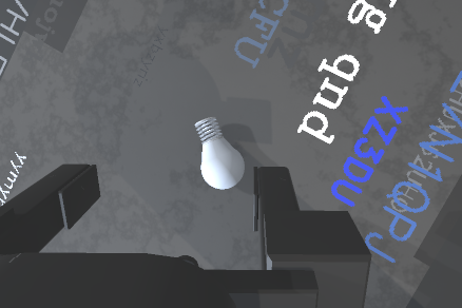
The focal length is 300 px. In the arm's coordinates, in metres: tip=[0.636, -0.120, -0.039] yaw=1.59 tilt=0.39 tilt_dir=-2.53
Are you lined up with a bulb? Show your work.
Bulb: at (219, 156)
Where the gripper would land: (217, 167)
Gap right in the picture ≈ 0.000 m
Gap up in the picture ≈ 0.006 m
Picture right, in the arm's axes = (cos(yaw), sin(yaw)) = (cos(1.59), sin(1.59)) = (-0.019, 1.000)
Picture up, in the arm's axes = (-sin(yaw), cos(yaw)) = (-1.000, -0.019)
Move = gap right × picture right + gap up × picture up = 0.000 × (-0.019, 1.000) + 0.006 × (-1.000, -0.019) = (-0.006, 0.000) m
Target = tip + move = (0.636, -0.120) + (-0.006, 0.000) = (0.630, -0.120) m
Distance to move = √((-0.006)² + 0.000²) = 0.006 m
Lined up (within 0.02 m)? 0.006 < 0.02, so yes
